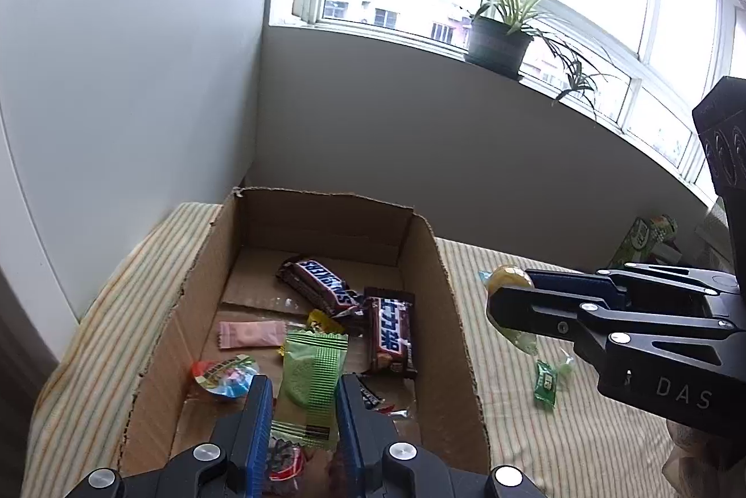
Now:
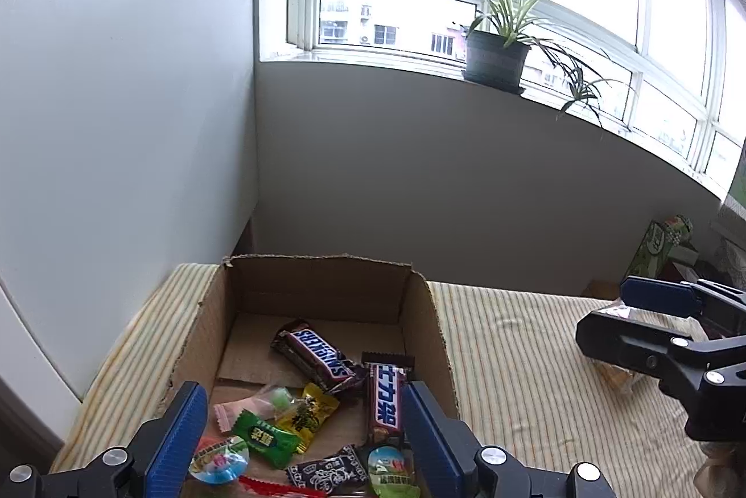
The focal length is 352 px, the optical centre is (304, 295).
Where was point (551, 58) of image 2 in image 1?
[551, 49]
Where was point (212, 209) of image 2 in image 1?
[213, 158]
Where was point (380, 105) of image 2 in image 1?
[382, 76]
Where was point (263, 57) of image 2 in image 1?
[271, 22]
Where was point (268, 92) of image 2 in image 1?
[275, 55]
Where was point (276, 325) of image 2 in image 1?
[280, 258]
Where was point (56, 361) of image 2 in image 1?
[59, 275]
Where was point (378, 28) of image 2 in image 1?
[378, 11]
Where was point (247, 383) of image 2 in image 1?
[252, 308]
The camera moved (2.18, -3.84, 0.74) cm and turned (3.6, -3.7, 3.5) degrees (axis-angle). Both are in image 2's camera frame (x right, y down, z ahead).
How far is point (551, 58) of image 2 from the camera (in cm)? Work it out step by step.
Same point in image 1: (551, 49)
Lens distortion: too large to triangulate
Depth by eye ≈ 39.3 cm
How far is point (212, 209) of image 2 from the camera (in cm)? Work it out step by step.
Same point in image 1: (213, 158)
Lens distortion: too large to triangulate
Depth by eye ≈ 50.2 cm
